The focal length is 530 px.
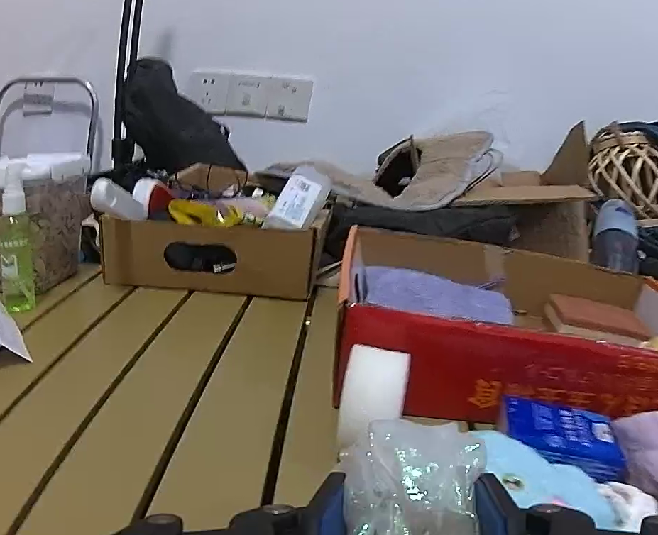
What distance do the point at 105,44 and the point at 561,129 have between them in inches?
38.53

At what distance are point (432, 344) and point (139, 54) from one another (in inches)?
39.00

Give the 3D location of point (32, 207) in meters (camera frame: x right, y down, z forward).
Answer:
(-0.271, -0.064, 0.427)

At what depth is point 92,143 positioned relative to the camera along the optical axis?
3.410 feet

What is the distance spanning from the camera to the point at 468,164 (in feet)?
2.347

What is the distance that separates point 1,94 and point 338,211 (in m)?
0.938

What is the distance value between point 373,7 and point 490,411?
90.1 cm

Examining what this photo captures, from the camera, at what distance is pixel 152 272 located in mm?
496

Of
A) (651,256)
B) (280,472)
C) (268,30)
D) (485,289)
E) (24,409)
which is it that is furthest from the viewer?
(268,30)

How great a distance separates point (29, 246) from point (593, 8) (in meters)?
1.092

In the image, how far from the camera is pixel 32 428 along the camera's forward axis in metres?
0.268

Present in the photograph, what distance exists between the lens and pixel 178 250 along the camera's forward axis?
0.488 metres

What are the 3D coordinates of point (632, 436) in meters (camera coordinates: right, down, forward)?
(0.172, 0.093, 0.255)

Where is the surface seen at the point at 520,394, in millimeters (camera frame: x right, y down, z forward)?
(119, 78, 308)

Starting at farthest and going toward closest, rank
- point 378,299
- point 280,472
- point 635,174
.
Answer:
point 635,174
point 378,299
point 280,472

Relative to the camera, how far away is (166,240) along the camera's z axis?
48.5 cm

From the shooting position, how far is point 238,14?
988 millimetres

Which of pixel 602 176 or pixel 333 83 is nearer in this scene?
pixel 602 176

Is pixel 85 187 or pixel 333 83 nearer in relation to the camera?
pixel 85 187

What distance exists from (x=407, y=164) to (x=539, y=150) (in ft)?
1.189

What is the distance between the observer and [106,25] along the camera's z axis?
99.2cm

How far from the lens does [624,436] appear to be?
0.853ft

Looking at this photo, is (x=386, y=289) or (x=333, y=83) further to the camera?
(x=333, y=83)
